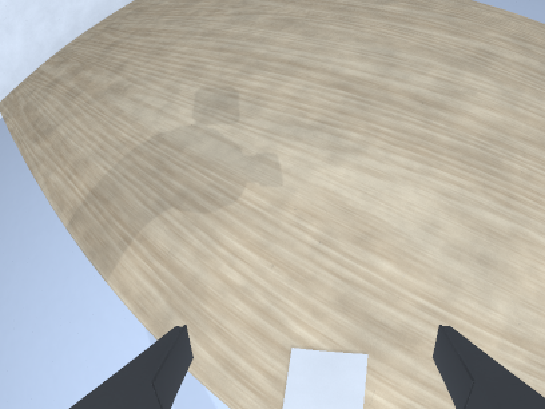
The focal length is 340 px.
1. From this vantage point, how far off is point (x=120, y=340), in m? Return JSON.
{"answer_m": 1.134}
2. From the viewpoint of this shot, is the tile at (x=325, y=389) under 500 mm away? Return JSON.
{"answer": true}
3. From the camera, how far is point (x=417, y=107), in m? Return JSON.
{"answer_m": 0.363}
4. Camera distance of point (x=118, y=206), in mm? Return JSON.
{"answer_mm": 375}
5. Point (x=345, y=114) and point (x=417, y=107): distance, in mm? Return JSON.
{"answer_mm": 88}
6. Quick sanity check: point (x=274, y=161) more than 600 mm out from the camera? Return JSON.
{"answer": false}
